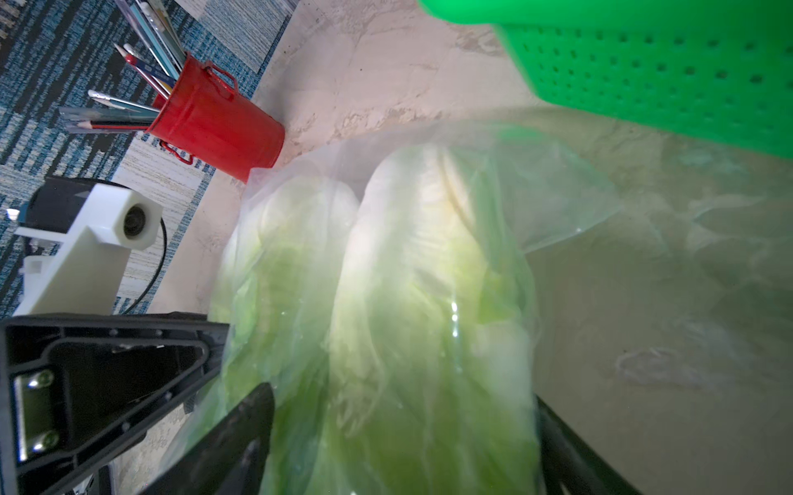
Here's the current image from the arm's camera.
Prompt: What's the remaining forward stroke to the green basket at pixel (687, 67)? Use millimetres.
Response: about 43 mm

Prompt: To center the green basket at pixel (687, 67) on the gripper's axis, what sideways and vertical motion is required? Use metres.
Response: right: 0.095 m / up: 0.096 m

